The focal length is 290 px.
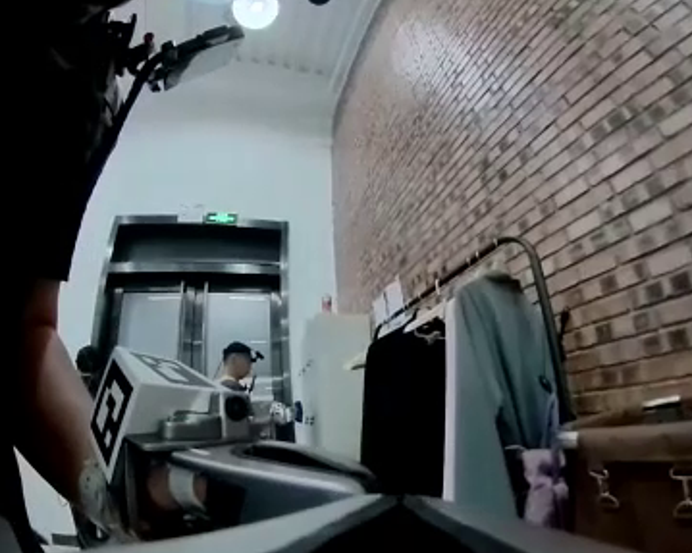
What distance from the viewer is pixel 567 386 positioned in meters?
0.465

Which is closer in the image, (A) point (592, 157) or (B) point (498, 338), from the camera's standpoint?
(B) point (498, 338)

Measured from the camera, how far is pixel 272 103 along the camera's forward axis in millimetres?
4311

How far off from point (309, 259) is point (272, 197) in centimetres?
92.2

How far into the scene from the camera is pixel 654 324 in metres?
0.444

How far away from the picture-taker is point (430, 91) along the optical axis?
5.442ft

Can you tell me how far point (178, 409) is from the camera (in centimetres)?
16.5

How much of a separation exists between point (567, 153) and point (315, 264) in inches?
110.72

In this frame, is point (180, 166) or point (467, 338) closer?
point (467, 338)

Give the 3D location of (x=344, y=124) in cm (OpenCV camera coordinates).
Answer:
(-6.6, -189.8, 365.9)

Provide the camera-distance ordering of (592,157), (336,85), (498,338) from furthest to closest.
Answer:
1. (336,85)
2. (592,157)
3. (498,338)

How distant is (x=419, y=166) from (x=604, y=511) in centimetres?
176.6

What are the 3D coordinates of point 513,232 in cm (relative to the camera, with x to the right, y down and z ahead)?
(57.6, -18.0, 94.3)

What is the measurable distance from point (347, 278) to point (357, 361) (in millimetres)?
1672

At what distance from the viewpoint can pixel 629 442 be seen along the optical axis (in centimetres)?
17.9

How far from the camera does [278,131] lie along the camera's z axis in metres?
4.093

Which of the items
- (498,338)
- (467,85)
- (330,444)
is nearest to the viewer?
(498,338)

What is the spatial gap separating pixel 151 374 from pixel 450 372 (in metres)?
0.501

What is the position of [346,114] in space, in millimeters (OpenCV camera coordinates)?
(-49, -2017, 3632)

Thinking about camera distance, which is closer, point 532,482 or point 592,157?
point 532,482

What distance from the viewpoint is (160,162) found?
3.566 metres

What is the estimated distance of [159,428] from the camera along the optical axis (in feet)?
0.488

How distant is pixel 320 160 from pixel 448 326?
12.627 feet
